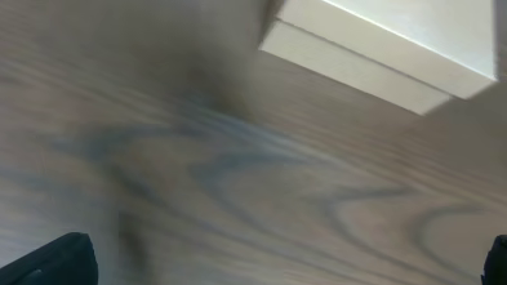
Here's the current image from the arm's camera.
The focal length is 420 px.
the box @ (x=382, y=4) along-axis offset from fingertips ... 0.277 metres
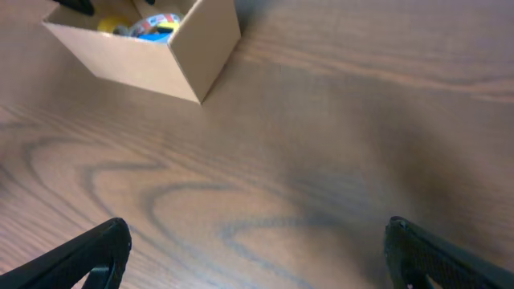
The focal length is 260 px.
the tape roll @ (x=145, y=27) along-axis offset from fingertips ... 0.360 metres
